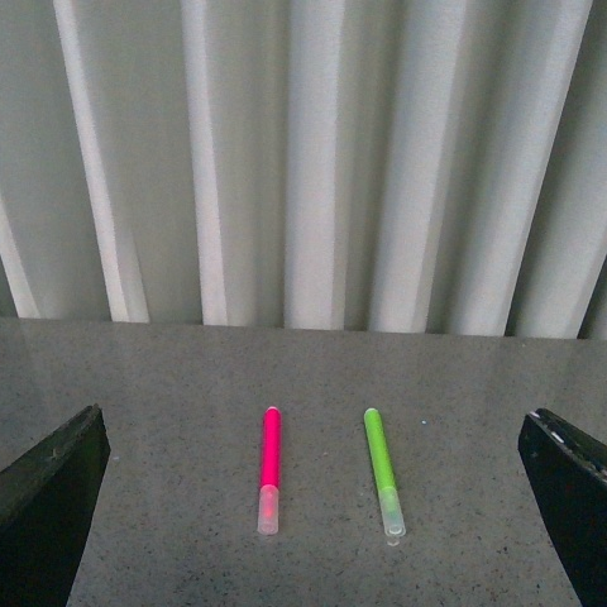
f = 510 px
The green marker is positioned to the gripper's right.
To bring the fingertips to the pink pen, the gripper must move 0.3 cm left, 25.7 cm down and 22.5 cm forward.
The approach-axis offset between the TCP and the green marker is 22.4 cm.
